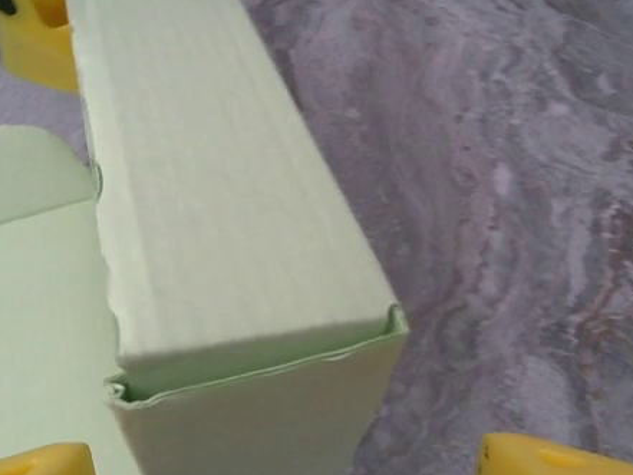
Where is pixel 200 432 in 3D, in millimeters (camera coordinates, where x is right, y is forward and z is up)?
(-17, 80, -28)

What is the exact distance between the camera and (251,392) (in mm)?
77

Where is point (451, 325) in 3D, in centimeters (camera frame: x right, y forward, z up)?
(7.2, 30.7, -4.7)

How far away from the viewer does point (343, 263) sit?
84 mm

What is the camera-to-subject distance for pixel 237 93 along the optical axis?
4.22 inches

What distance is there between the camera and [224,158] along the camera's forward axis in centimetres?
9.5

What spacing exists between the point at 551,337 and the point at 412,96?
0.697 feet

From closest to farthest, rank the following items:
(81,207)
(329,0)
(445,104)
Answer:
(81,207) < (445,104) < (329,0)

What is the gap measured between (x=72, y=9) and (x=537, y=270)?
297 millimetres

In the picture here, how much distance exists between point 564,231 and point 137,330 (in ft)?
1.144

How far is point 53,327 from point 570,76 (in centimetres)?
46.3

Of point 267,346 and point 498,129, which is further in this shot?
point 498,129

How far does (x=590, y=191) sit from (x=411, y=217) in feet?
0.454

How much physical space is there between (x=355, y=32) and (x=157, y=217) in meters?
0.441

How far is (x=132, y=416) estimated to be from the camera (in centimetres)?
7.1

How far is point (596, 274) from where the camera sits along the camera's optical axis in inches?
13.72

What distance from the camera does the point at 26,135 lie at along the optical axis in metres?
0.214

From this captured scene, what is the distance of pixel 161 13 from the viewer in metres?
0.122

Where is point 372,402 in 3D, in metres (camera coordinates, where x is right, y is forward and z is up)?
(0.009, 0.092, -0.027)

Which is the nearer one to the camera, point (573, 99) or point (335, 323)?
point (335, 323)

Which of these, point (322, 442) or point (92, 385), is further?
point (92, 385)

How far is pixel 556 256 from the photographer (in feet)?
1.157

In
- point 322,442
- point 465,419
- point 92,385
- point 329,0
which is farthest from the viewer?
point 329,0
